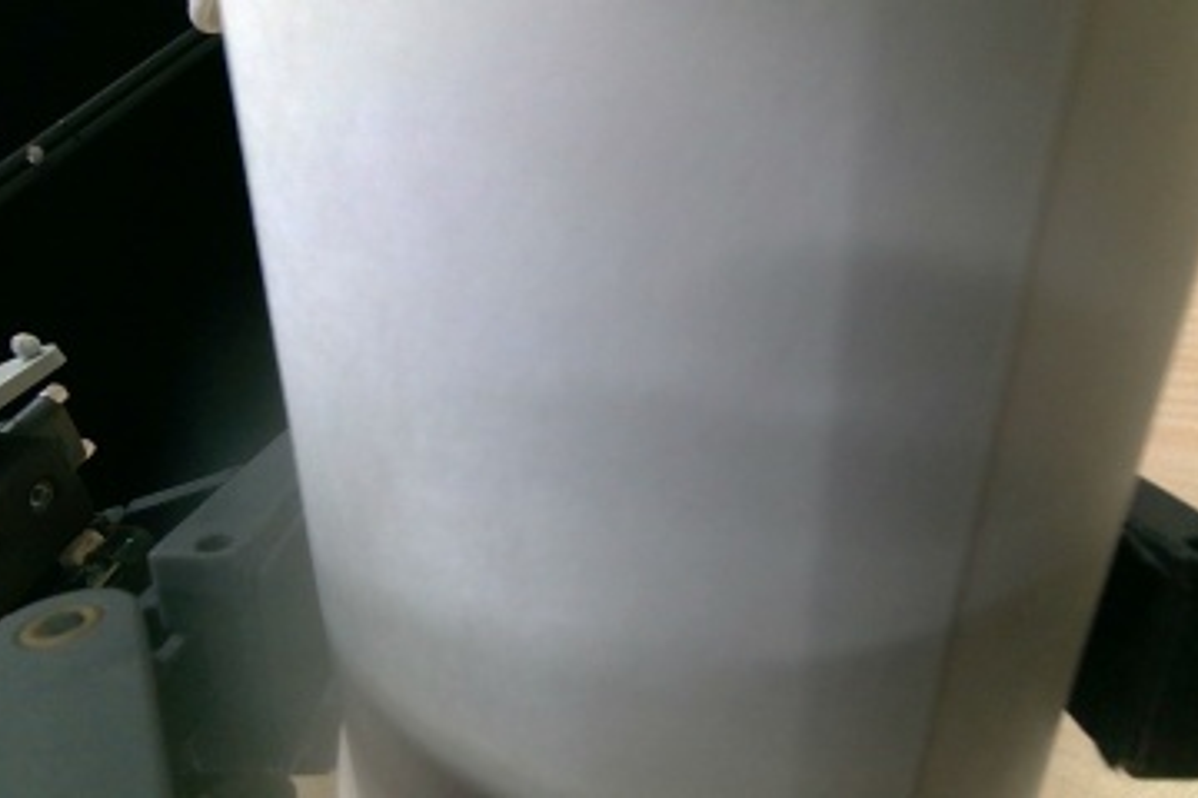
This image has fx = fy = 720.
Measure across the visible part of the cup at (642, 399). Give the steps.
True size ≈ 6.8 cm
Endpoints: (287, 399), (1156, 399)
Size in pixels = 1156 - 287 = 869 px
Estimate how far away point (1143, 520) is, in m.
0.069
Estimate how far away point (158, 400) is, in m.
1.117
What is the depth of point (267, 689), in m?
0.068
